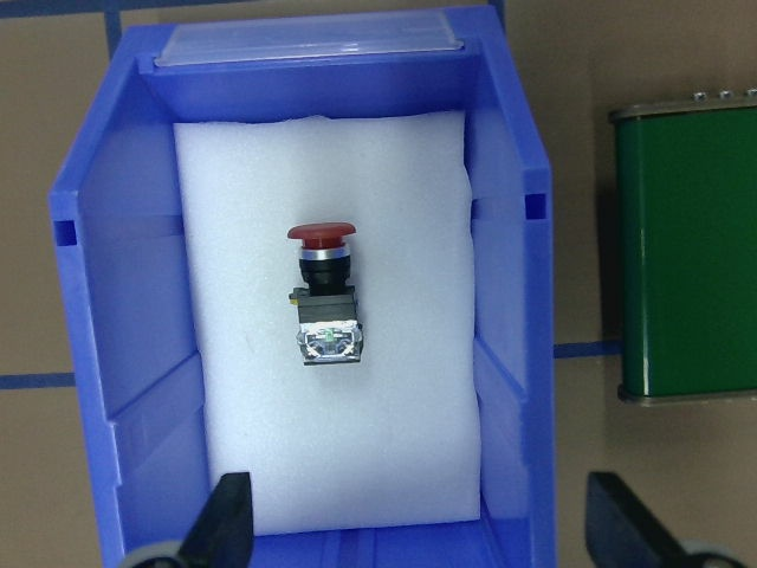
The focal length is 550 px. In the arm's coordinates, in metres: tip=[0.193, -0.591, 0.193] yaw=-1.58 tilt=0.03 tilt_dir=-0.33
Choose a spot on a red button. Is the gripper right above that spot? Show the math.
Red button: at (319, 236)
Where the gripper would land: (401, 353)
Gap right in the picture ≈ -0.045 m
Gap up in the picture ≈ 0.074 m
Picture right, in the arm's axes = (cos(yaw), sin(yaw)) = (cos(-1.58), sin(-1.58)) = (-0.009, -1.000)
Picture up, in the arm's axes = (-sin(yaw), cos(yaw)) = (1.000, -0.009)
Move = gap right × picture right + gap up × picture up = -0.045 × (-0.009, -1.000) + 0.074 × (1.000, -0.009) = (0.074, 0.044) m
Goal = tip + move = (0.193, -0.591) + (0.074, 0.044) = (0.267, -0.547) m
Distance to move = √(0.074² + 0.044²) = 0.086 m
Lined up (within 0.02 m)? 0.086 ≥ 0.02, so no
